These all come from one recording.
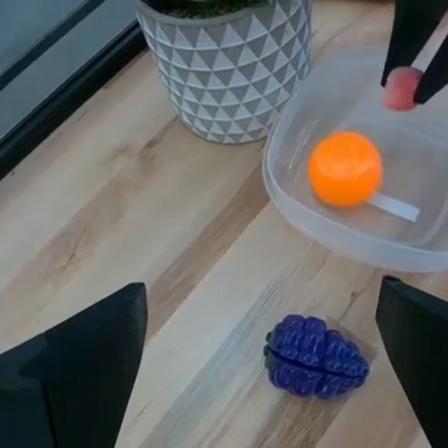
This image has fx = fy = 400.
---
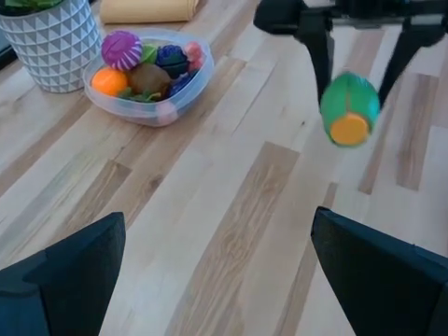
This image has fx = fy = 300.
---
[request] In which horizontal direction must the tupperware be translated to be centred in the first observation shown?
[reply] left
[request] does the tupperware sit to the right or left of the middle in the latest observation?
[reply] left
